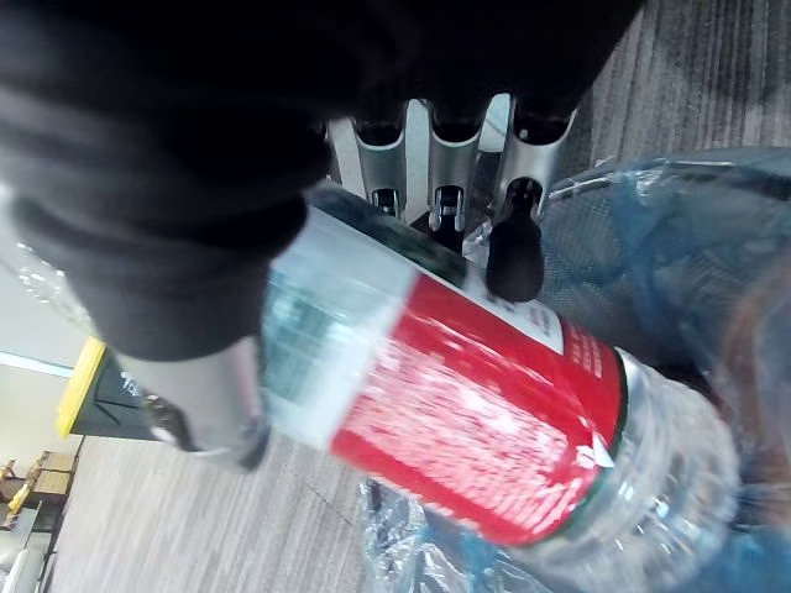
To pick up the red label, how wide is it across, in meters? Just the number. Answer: 0.056
